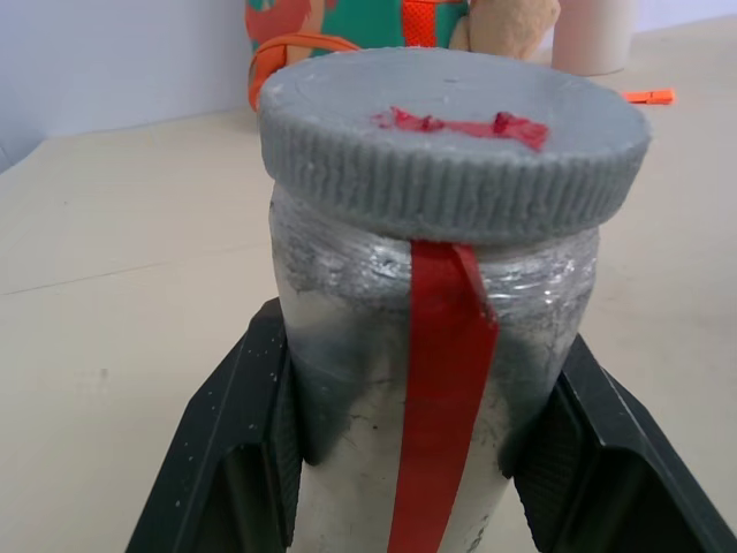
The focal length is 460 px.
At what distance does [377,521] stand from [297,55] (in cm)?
40.5

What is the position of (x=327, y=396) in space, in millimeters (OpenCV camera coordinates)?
(-6, 17, 63)

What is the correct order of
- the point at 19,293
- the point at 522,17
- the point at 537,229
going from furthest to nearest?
1. the point at 522,17
2. the point at 19,293
3. the point at 537,229

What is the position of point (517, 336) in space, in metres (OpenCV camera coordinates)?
(0.019, 0.007, 0.057)

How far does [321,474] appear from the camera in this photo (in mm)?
73

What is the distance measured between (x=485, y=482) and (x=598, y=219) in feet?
0.140

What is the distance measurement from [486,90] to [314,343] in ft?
0.149

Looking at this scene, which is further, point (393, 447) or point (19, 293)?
point (19, 293)

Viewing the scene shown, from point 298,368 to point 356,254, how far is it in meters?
0.021

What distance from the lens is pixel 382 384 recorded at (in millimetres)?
58

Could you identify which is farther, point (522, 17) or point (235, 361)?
point (522, 17)

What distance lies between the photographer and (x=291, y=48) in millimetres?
396

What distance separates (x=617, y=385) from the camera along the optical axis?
6.5 cm

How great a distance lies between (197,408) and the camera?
0.062 metres

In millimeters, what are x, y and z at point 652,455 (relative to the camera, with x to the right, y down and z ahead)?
(36, 23, 57)

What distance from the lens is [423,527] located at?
0.239 feet

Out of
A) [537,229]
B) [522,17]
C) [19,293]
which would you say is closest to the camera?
[537,229]

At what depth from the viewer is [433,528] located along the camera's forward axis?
7.3cm

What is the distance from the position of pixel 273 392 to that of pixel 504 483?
42 millimetres

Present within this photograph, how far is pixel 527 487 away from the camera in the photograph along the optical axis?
70 millimetres

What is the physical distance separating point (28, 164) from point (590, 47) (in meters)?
0.611

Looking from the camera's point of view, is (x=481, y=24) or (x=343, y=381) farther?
(x=481, y=24)

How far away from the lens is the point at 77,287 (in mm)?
255
